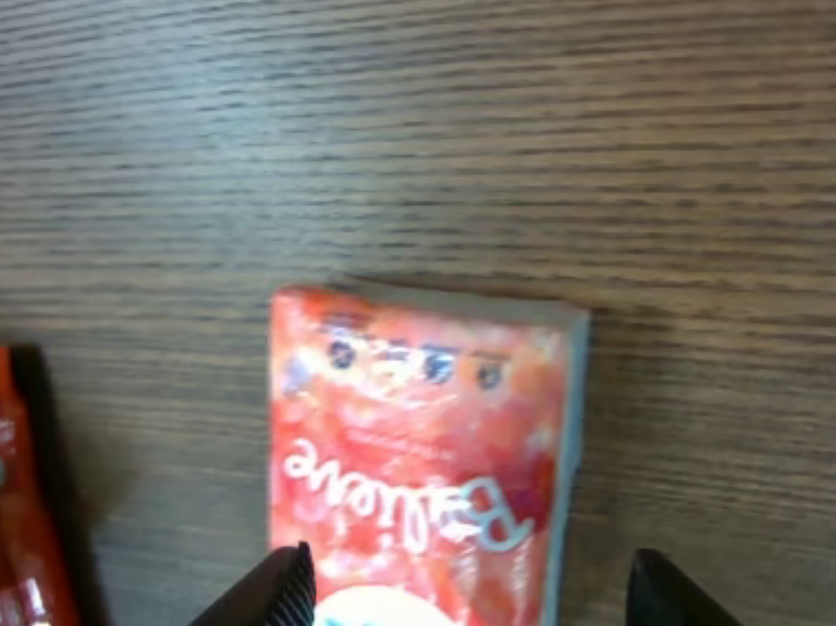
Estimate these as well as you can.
Q1. By how much, and which way, is the red stick packet near column 12, row 554 off to the side of the gripper? (Unit: inches) No need to be exact. Tell me briefly.
A1. Estimate: 4 inches left.

Q2. Find the distance between the red stick packet near column 12, row 554 and the camera. (Unit: inches) No need to be exact. Answer in a sentence.
A2. That's 7 inches.

